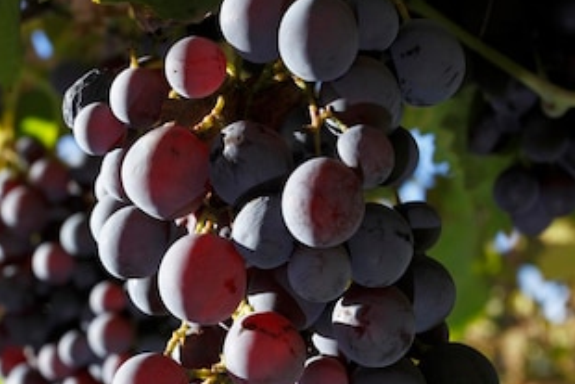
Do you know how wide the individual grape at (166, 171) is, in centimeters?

Approx. 2.0 cm.

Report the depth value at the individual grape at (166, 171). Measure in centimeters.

Approx. 34.0 cm.

